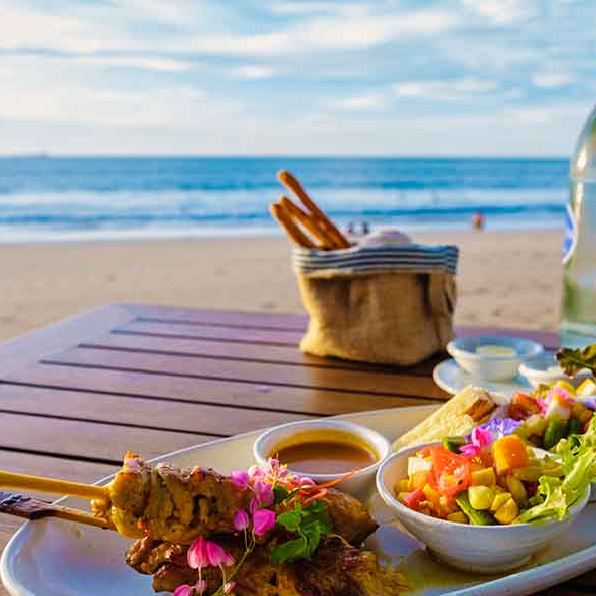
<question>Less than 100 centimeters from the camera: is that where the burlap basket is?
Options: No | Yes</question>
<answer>Yes</answer>
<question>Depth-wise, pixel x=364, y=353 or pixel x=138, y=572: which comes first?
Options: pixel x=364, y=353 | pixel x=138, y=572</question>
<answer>pixel x=138, y=572</answer>
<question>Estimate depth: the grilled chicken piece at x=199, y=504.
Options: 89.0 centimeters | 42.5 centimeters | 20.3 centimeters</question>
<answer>42.5 centimeters</answer>
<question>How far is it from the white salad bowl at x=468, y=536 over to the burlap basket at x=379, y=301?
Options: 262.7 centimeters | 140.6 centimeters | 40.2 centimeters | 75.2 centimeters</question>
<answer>40.2 centimeters</answer>
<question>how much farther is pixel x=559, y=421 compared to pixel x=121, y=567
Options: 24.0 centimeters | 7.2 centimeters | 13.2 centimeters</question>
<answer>7.2 centimeters</answer>
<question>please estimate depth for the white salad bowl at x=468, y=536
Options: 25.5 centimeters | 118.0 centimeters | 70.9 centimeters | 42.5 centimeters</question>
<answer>42.5 centimeters</answer>
